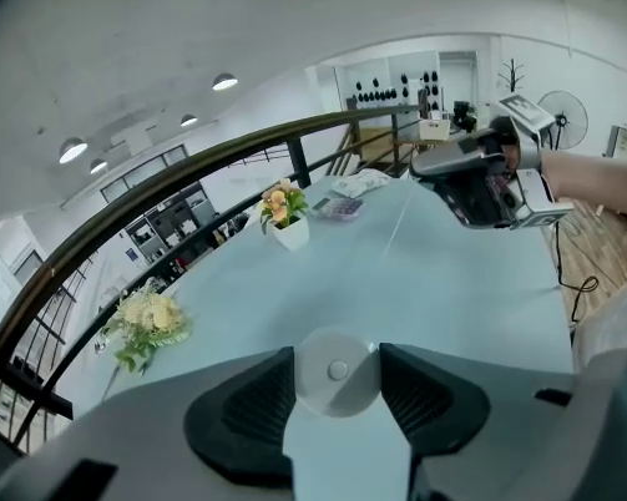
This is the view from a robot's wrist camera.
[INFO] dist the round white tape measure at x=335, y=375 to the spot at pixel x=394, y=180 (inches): 27.8
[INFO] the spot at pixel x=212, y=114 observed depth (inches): 179.2
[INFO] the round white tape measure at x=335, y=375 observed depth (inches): 3.4
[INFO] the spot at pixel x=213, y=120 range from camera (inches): 192.3
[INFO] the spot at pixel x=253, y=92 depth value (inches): 151.4
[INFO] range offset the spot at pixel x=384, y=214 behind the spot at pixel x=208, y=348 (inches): 7.2
